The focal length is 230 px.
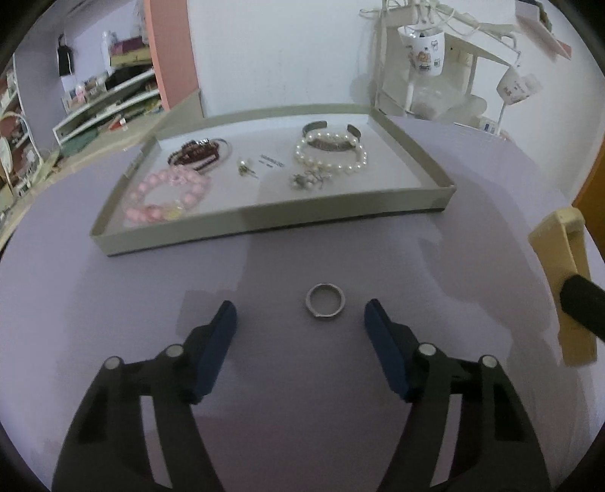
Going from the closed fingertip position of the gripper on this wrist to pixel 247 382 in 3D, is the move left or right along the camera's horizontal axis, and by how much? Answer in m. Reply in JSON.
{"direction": "left", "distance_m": 0.027}

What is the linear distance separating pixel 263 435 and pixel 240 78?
0.825 meters

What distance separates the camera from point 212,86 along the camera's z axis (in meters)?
0.588

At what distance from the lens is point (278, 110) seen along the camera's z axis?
260 mm

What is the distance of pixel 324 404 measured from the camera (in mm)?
93

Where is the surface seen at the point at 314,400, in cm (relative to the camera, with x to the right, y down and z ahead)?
(0.6, 7.4, 9.4)

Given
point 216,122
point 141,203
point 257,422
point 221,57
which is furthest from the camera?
point 221,57

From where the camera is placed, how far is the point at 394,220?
16.6cm

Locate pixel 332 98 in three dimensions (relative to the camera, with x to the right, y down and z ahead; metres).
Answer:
(0.104, -0.503, 0.667)

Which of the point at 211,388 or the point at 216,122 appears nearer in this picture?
the point at 211,388

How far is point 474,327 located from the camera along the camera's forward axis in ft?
0.364

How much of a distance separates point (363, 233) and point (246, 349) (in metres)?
0.107

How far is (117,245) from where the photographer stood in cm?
13.8

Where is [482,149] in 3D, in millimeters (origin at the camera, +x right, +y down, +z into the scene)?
(302, -163, 274)

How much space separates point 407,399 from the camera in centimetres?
6.0

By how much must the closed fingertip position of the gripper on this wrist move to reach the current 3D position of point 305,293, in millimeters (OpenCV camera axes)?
(2, -8, 0)

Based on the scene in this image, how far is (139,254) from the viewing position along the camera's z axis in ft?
0.483

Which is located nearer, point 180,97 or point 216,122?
point 216,122

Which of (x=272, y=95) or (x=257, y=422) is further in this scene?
(x=272, y=95)

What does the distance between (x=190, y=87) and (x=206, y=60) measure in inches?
4.58

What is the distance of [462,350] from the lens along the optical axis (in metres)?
0.103

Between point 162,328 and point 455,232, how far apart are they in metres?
0.221

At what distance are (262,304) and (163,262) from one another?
0.080 meters

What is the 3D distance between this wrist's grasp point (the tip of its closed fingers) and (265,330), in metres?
0.025

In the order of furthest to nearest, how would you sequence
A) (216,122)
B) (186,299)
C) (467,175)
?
(216,122), (467,175), (186,299)

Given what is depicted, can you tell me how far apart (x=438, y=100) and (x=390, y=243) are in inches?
18.97

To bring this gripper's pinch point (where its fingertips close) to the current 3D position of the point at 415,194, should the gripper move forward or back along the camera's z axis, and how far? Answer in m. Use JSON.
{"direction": "forward", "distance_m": 0.020}
